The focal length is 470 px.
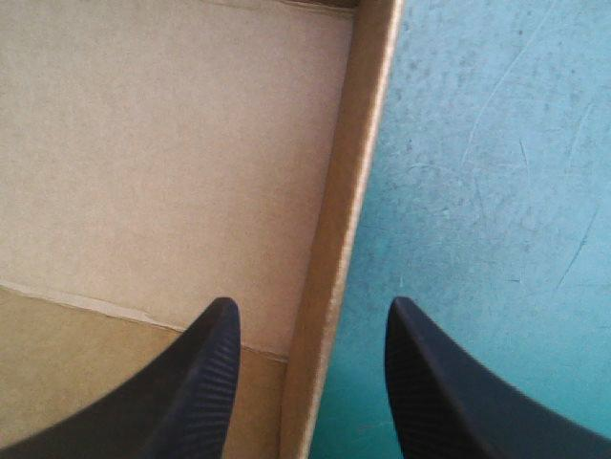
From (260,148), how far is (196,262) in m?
0.069

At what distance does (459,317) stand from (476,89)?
0.378 feet

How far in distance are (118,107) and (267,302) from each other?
12.8 centimetres

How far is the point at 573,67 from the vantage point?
0.228 meters

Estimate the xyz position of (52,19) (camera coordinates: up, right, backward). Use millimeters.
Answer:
(96, -129, -244)

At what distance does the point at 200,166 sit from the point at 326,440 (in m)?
0.160

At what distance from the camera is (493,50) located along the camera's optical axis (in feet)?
0.753

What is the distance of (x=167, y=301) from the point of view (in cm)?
25.4

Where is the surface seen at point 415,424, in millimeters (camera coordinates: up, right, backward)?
(-43, 22, -94)

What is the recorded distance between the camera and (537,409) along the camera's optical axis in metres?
0.073

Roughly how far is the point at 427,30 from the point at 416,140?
2.08 inches

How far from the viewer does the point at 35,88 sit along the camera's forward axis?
248 mm

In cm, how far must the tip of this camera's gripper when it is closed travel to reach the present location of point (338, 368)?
14.1

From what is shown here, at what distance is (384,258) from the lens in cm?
24.4

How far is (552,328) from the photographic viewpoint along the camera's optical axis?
241 mm

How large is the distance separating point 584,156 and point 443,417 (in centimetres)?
20.1

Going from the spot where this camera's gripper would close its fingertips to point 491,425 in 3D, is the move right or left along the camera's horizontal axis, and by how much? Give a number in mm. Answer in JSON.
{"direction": "right", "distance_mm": 25}

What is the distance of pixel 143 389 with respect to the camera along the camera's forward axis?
0.078 metres

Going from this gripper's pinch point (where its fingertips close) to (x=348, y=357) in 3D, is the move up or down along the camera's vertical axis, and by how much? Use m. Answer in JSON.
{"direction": "down", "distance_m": 0.047}

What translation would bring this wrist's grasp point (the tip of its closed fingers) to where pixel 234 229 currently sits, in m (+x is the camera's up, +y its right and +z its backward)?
(0.021, -0.038, -0.125)

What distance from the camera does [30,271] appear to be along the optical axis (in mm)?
258

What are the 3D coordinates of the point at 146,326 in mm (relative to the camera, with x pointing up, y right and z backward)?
(-64, -84, -254)
